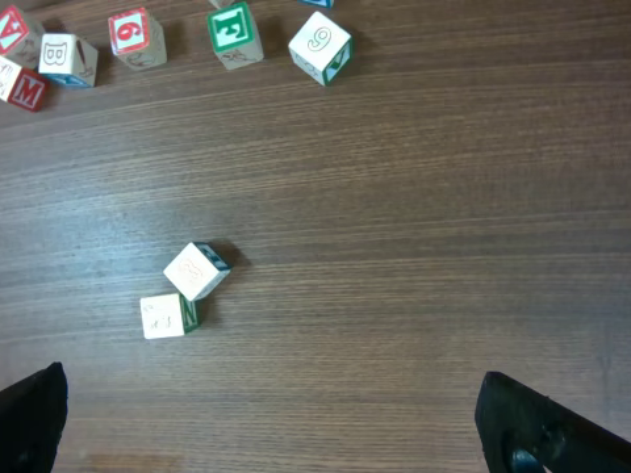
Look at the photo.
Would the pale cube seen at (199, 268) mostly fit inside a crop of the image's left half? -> yes
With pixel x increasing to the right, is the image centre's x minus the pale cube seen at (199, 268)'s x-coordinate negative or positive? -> positive
